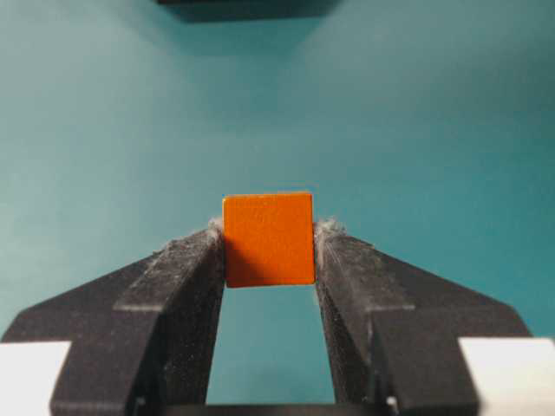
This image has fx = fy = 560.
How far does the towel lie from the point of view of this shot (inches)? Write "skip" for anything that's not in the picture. skip
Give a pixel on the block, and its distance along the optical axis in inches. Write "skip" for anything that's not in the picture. (269, 240), 6.0 in
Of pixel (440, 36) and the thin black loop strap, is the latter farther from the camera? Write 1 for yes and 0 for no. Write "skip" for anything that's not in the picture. skip
